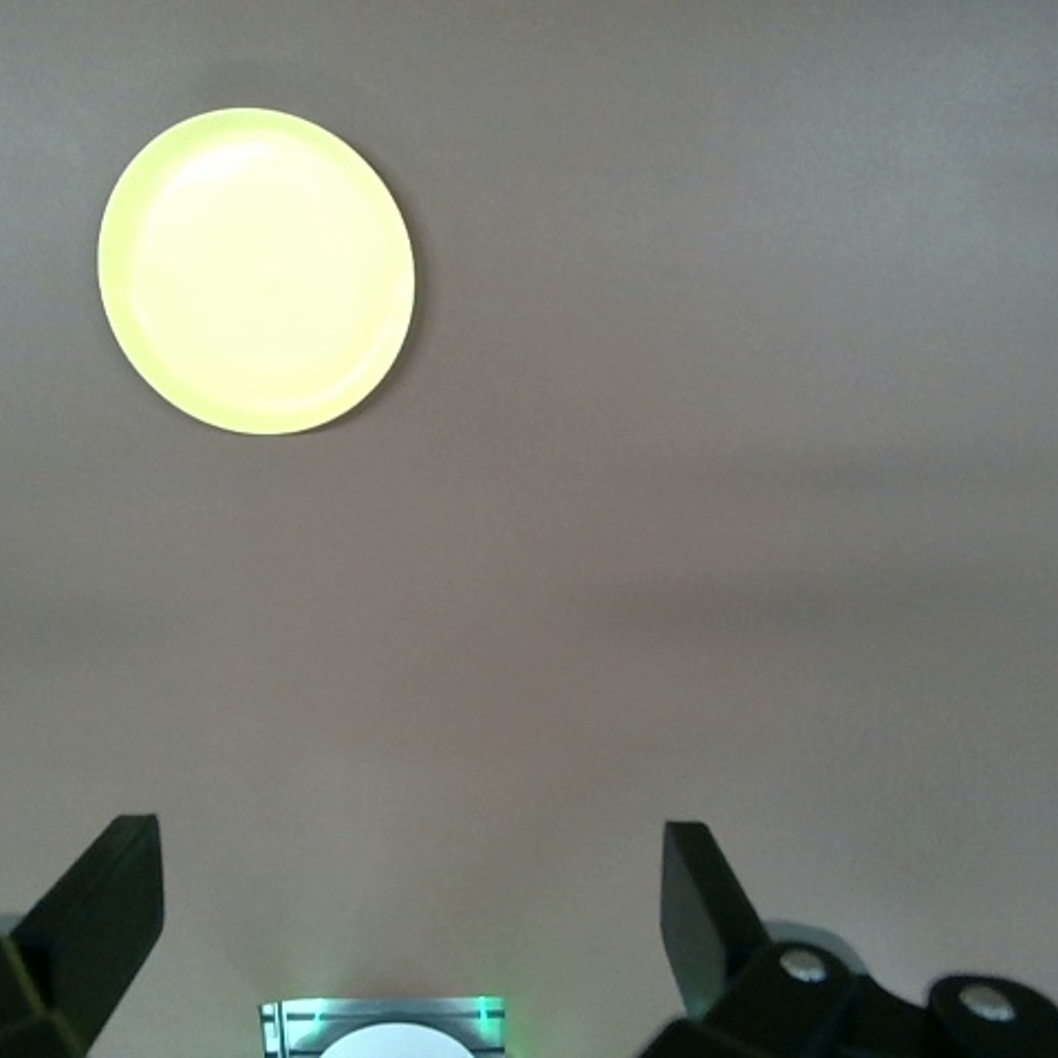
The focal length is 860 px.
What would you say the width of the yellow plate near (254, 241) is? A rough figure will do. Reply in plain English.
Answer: 18cm, roughly.
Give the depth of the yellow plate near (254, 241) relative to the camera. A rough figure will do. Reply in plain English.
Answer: About 51cm from the camera.
